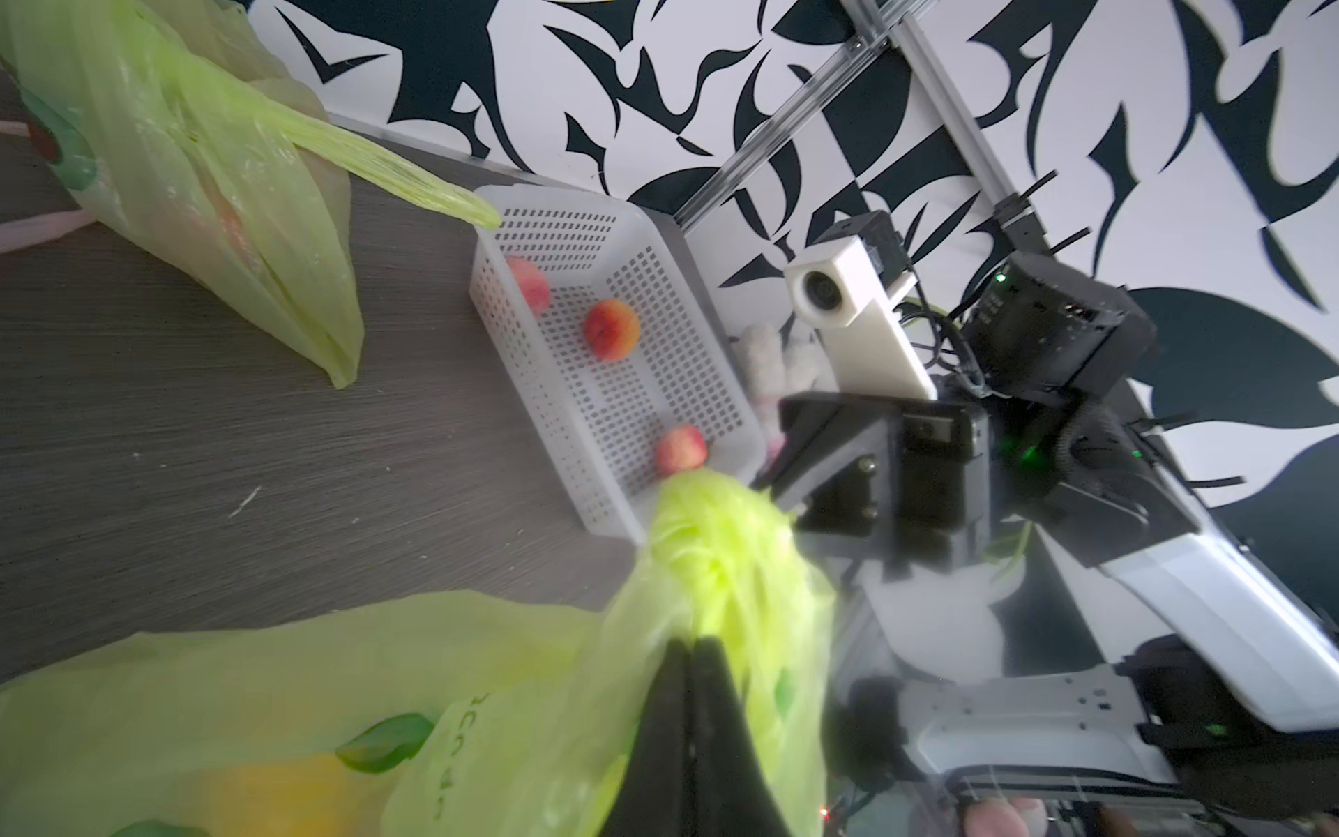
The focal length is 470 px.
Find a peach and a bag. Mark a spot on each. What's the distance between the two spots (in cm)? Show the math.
Peach: at (611, 321), depth ≈ 54.7 cm
Bag: at (188, 144), depth ≈ 23.6 cm
Difference in the image plane ≈ 17.0 cm
Depth difference = 54.7 − 23.6 = 31.1 cm
Straight-line distance = √(difference in the image plane² + depth difference²) = √(17.0² + 31.1²) = 35.4 cm
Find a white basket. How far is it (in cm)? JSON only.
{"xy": [602, 408], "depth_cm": 55.5}
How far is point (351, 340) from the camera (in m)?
0.35
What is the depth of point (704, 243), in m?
0.94
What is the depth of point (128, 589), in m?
0.25
